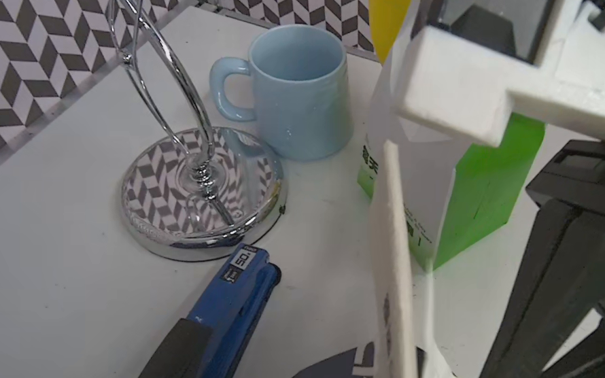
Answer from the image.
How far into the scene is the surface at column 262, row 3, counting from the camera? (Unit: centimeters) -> 72.0 centimetres
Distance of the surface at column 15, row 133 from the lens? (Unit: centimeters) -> 54.9 centimetres
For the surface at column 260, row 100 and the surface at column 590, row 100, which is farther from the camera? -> the surface at column 260, row 100
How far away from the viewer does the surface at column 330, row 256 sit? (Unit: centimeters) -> 41.9 centimetres
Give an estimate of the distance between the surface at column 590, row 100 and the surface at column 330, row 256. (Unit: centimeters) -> 32.3 centimetres
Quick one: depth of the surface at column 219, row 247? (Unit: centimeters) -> 43.4 centimetres
